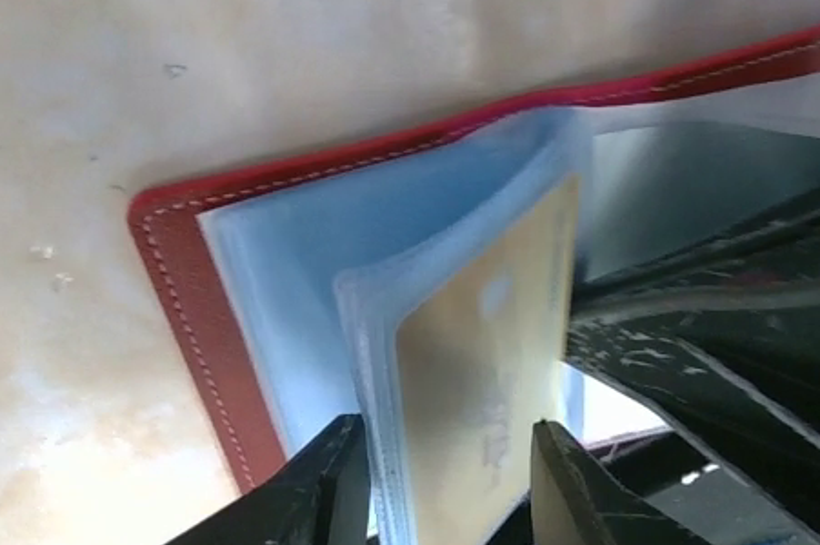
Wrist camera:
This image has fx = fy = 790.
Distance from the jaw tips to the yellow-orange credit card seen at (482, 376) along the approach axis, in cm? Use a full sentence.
Ignoring sideways offset, the yellow-orange credit card seen at (482, 376) is ahead of the fingertips along the gripper's axis by 1.0 cm.

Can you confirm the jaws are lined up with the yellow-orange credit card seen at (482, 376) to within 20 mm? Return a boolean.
true

